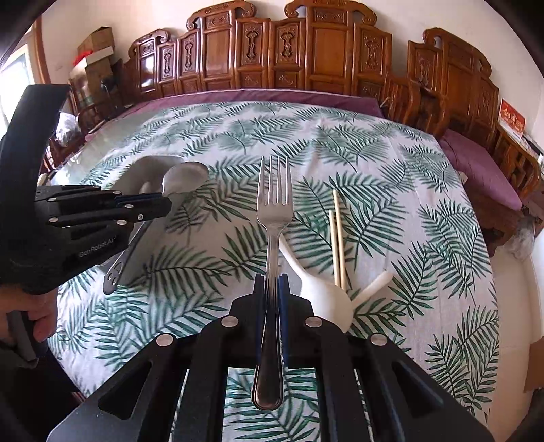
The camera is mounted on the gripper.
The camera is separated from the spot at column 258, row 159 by 36.5 cm.
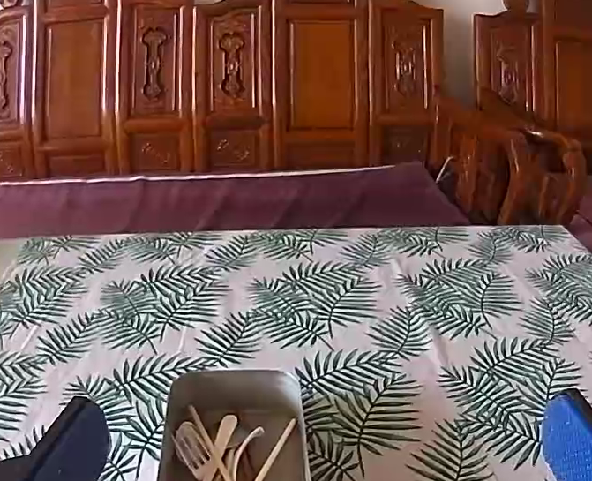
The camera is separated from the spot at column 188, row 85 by 144.5 cm.
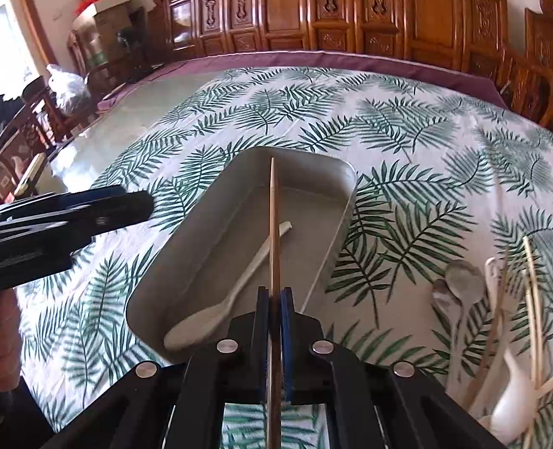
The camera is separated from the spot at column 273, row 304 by 11.5 cm.
